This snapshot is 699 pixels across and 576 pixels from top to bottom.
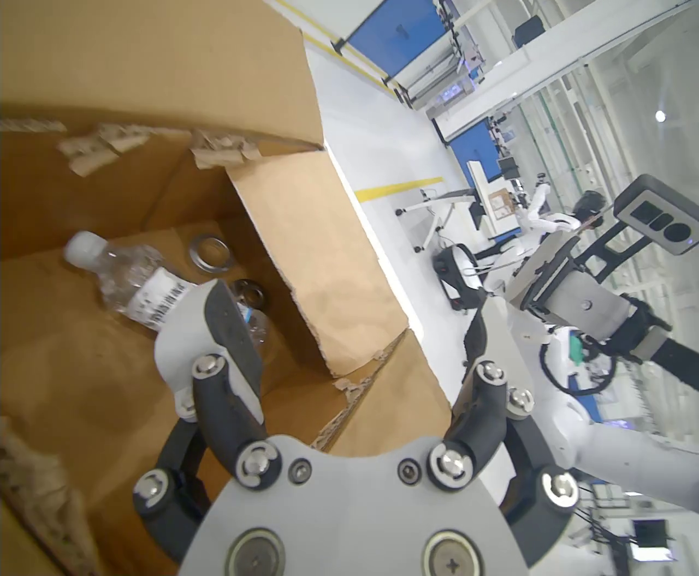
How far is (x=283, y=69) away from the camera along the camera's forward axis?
0.238m

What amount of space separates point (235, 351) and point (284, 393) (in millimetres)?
221

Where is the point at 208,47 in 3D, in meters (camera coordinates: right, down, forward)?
(-0.105, -0.171, 0.172)

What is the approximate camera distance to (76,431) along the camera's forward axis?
181 mm

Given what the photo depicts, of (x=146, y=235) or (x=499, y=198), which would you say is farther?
(x=499, y=198)

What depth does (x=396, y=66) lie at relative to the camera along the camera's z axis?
11.564 feet

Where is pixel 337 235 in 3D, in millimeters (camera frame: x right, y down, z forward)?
(-20, -56, 277)

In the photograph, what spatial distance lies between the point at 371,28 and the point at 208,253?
11.838 feet

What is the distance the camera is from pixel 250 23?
203 mm

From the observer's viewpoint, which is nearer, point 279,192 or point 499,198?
point 279,192

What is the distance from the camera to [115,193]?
0.631 feet

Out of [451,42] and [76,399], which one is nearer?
[76,399]

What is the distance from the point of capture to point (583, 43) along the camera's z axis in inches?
162.68

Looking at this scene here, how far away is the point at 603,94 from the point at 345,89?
19.250ft

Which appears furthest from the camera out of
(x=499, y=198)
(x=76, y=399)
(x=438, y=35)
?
(x=438, y=35)

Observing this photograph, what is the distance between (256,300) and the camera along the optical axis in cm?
33.0

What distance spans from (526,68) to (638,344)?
7.110 m

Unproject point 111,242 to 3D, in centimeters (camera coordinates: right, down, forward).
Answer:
(-24.2, -4.5, 24.5)

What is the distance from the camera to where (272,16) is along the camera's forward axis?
22.4cm

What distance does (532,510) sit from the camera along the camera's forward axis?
0.061 metres

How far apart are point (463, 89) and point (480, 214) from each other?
479.0cm

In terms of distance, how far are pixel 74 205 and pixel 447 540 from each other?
0.284 metres

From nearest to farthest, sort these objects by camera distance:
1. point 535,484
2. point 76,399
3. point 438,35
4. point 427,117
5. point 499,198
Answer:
point 535,484, point 76,399, point 499,198, point 438,35, point 427,117
